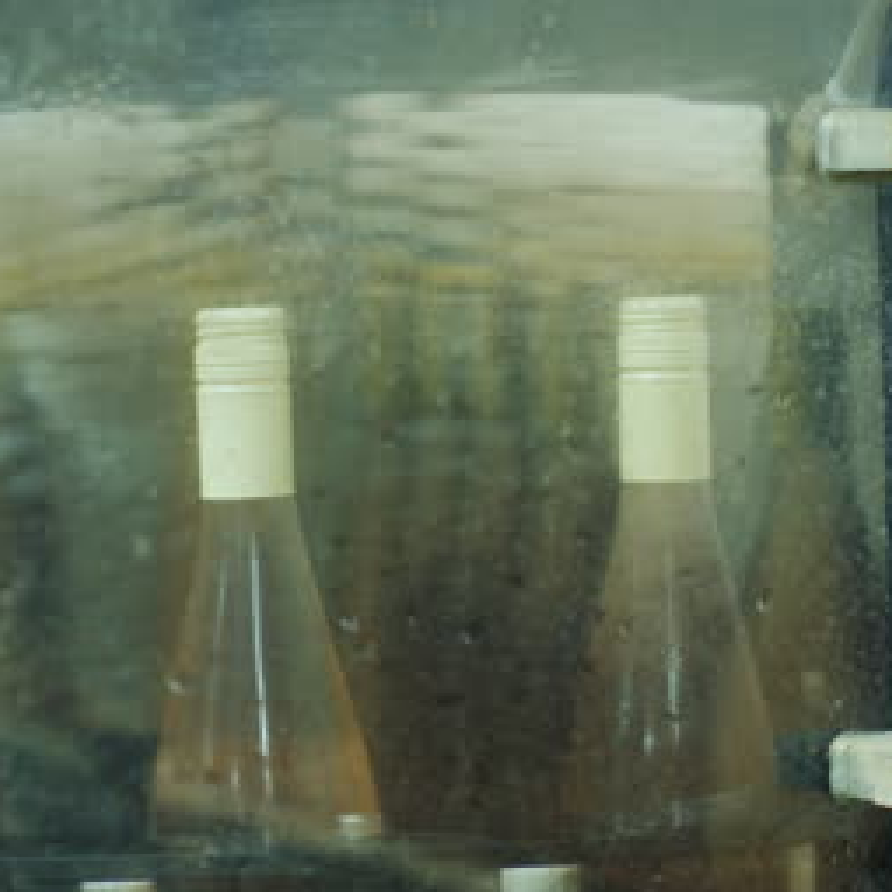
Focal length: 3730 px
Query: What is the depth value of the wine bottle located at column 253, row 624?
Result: About 113.9 cm.
